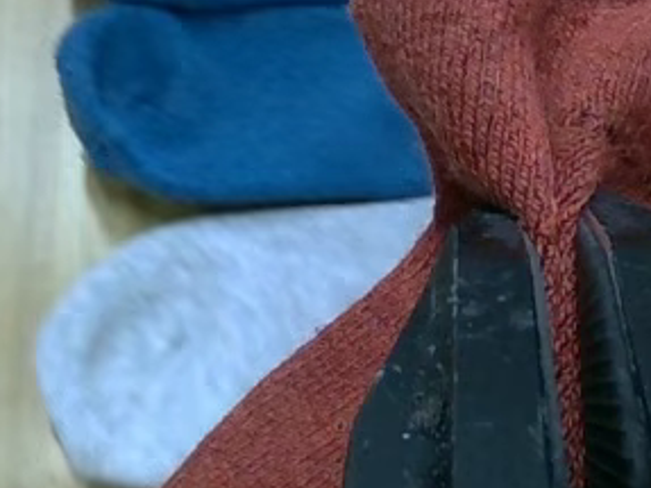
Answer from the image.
(1) Less than 0.12 meters from the camera: is that where pixel (636, 239) is?
Solution: Yes
(2) Less than 0.13 meters from the camera: is that where pixel (343, 259) is?
Solution: No
(3) Less than 0.4 meters from the camera: is that where pixel (255, 175) is?
Solution: Yes
(4) Less than 0.049 meters from the camera: is that where pixel (629, 268) is?
Solution: No
